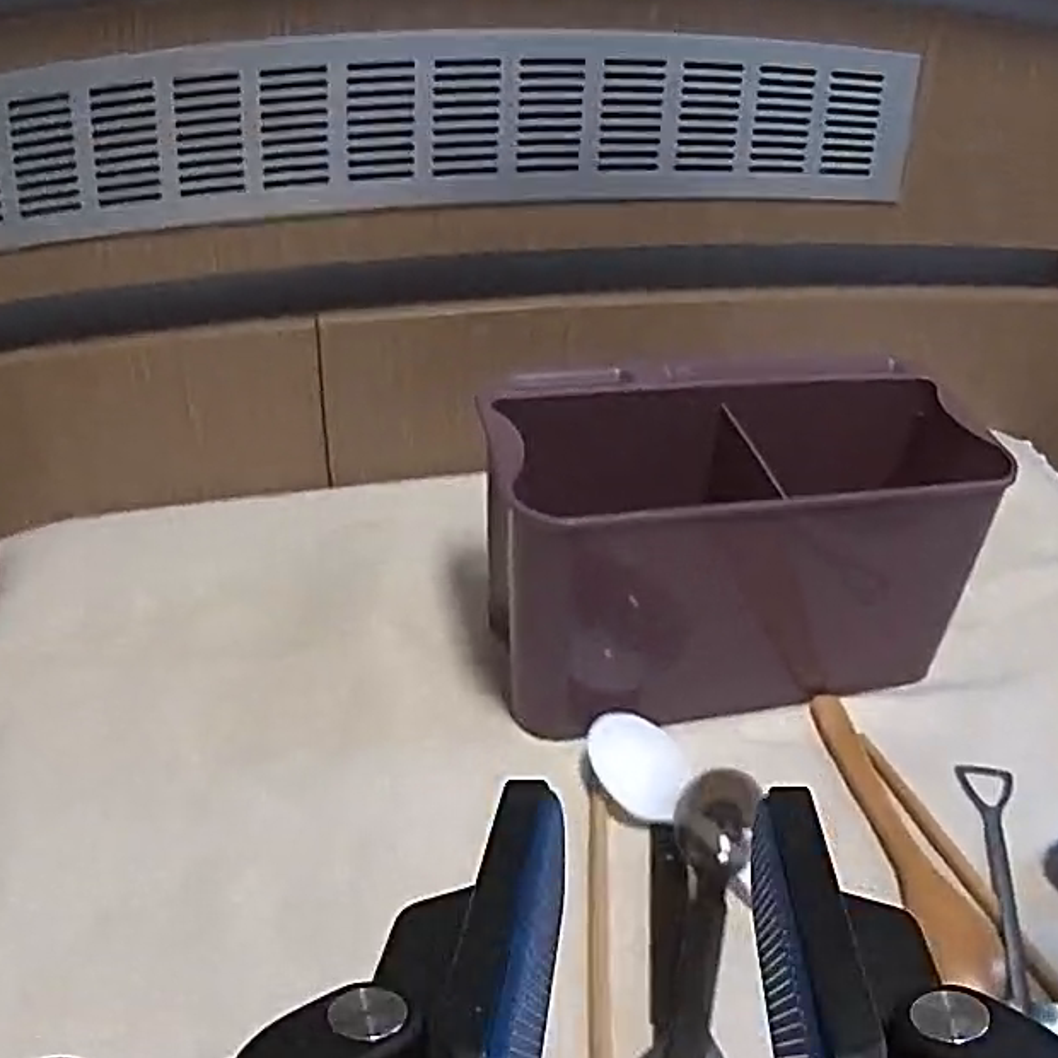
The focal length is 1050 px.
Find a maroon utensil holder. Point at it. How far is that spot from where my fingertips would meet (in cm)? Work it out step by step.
Where the fingertips would meet: at (649, 808), depth ≈ 13.1 cm
Maroon utensil holder: at (736, 531), depth ≈ 34.4 cm
Ahead = object depth − fingertip depth = 34.4 − 13.1 = 21.3 cm
Right of the fingertips ≈ 2.8 cm
Down from the fingertips ≈ -3.6 cm
Total distance = √(ahead² + right² + down²) = √(21.3² + 2.8² + (-3.6)²) = 21.8 cm
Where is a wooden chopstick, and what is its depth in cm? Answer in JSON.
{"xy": [983, 893], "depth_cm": 34.0}
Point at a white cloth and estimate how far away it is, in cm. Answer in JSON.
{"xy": [224, 732], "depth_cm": 37.0}
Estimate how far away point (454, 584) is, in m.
0.454
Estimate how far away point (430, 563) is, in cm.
46.5
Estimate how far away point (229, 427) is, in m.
0.479
